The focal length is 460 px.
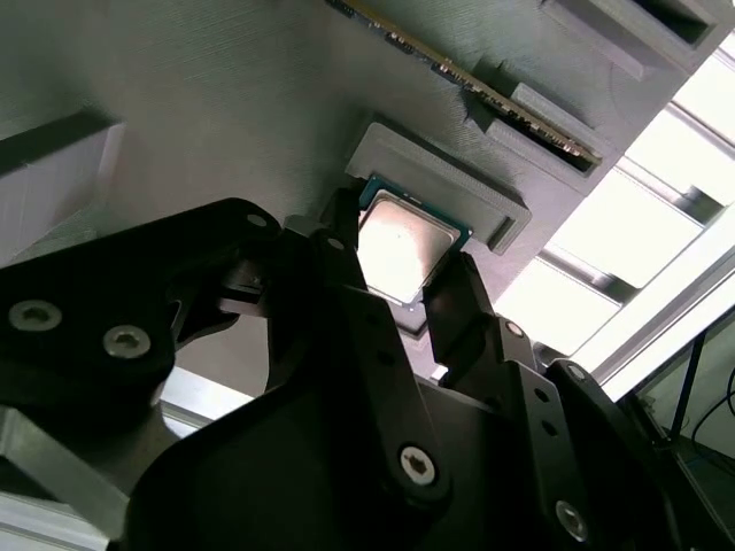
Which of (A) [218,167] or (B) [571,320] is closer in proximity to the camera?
(A) [218,167]

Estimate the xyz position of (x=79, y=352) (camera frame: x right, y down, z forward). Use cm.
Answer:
(-4.0, 1.1, 6.3)

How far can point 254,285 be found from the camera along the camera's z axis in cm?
10.9

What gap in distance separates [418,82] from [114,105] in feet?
0.308

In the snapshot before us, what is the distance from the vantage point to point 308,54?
0.427 ft

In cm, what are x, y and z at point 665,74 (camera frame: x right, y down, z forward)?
(8.6, -5.7, 12.9)

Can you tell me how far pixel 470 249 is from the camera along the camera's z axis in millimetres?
159

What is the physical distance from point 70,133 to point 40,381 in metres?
0.095

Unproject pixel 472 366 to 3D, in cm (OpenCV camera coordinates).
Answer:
(2.7, 2.4, 11.6)

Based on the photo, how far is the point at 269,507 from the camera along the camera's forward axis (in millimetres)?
57

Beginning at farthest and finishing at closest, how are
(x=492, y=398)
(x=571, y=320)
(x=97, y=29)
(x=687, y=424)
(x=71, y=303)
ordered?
(x=687, y=424) → (x=571, y=320) → (x=97, y=29) → (x=492, y=398) → (x=71, y=303)

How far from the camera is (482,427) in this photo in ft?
0.277

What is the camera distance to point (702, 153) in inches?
5.80

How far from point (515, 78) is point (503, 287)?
0.239ft

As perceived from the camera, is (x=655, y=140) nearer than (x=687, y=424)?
Yes

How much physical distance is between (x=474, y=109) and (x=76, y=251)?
109 mm

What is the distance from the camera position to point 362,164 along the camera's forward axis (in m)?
0.136

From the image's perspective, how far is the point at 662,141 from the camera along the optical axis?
0.146 m

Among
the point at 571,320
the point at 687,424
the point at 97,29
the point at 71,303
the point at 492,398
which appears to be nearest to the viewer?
the point at 71,303

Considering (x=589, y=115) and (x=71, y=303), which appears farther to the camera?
(x=589, y=115)

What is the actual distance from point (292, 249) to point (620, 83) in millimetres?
106

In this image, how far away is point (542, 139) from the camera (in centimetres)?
11.9

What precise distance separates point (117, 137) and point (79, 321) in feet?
0.324
